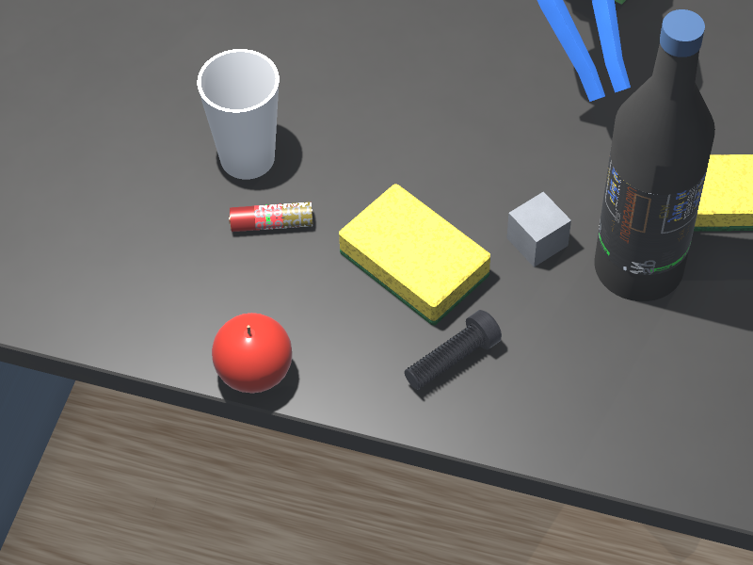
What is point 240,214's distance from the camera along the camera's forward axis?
1.559 metres

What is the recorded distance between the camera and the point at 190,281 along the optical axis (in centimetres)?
154.7

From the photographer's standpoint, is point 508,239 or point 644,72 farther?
point 644,72

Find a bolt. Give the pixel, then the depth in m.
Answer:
(456, 348), 1.478 m

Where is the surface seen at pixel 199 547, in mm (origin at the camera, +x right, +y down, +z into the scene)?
(-222, 331, 2290)

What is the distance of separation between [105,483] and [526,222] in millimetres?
988

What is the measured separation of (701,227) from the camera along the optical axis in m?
1.562

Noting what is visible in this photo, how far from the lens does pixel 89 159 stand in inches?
63.77

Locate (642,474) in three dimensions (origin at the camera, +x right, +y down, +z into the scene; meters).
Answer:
(0.209, 0.150, 1.439)

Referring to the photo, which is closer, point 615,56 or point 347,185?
point 615,56

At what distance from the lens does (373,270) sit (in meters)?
1.532

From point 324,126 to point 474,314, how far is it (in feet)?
0.833

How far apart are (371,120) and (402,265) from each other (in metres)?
0.183

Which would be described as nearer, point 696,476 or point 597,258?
point 696,476

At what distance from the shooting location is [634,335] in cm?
151.0

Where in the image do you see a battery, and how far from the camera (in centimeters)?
(270, 217), 155.9 centimeters

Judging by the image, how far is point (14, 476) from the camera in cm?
228.0

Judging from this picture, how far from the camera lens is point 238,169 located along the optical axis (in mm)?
1591

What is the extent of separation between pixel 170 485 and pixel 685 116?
1166 millimetres
